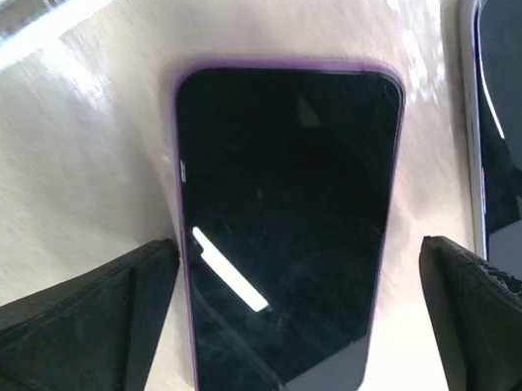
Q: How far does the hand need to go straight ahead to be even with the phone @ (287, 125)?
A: 0.021 m.
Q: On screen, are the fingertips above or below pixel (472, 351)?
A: Above.
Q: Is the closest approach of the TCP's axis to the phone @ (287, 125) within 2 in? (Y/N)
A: Y
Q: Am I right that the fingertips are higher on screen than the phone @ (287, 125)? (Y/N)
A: N.
